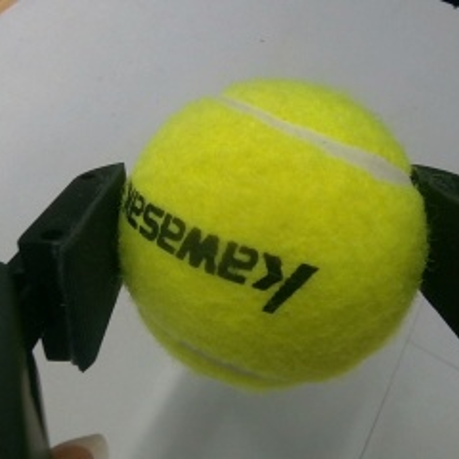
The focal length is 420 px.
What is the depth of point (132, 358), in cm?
17.3
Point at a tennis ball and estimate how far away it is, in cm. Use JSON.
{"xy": [274, 238], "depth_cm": 7.9}
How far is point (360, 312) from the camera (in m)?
0.084
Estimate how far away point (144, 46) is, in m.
0.261
